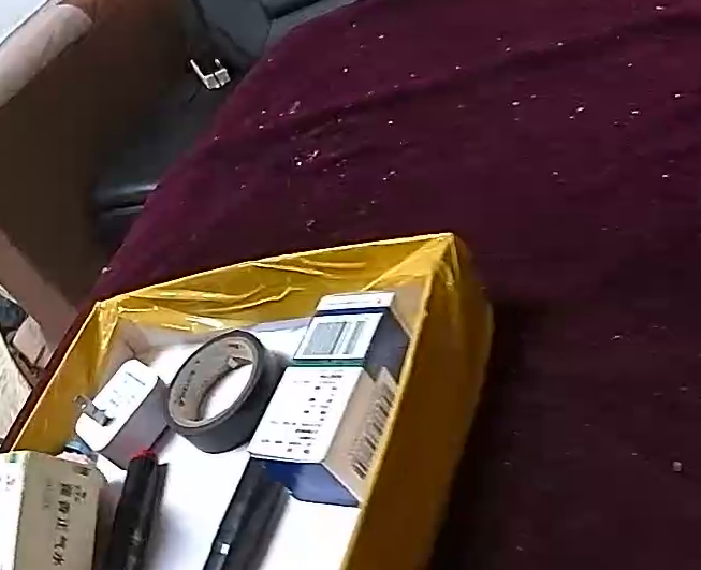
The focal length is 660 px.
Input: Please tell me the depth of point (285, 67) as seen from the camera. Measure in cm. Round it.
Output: 62 centimetres
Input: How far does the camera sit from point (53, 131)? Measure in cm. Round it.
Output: 136 centimetres
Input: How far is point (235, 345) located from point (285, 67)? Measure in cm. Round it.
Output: 39 centimetres
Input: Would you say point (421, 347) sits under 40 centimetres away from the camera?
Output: Yes
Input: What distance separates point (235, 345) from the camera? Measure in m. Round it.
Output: 0.31 metres
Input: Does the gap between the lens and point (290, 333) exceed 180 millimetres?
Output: Yes
